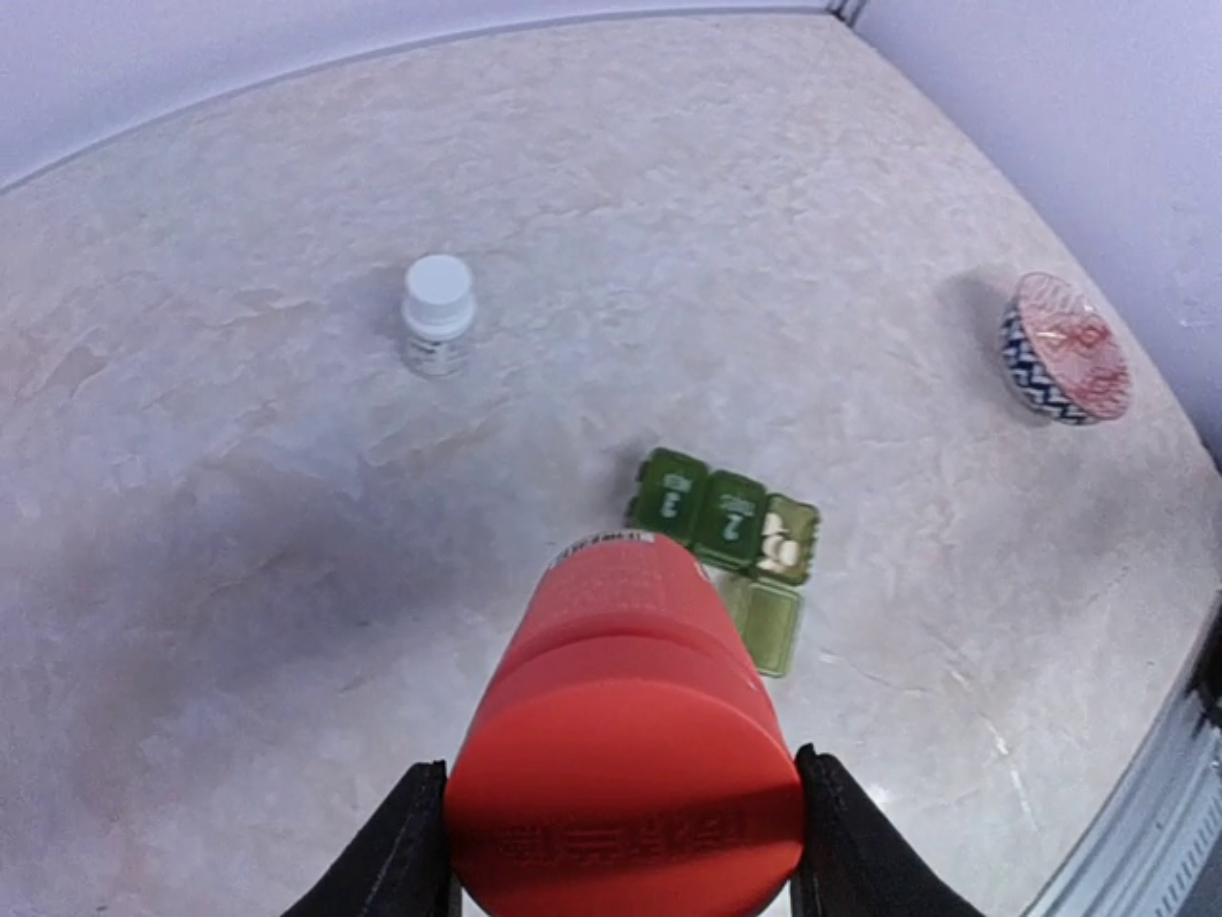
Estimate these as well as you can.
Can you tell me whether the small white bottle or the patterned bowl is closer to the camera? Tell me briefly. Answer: The small white bottle sits closer.
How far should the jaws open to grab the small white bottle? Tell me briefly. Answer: The small white bottle: about 3.2 centimetres.
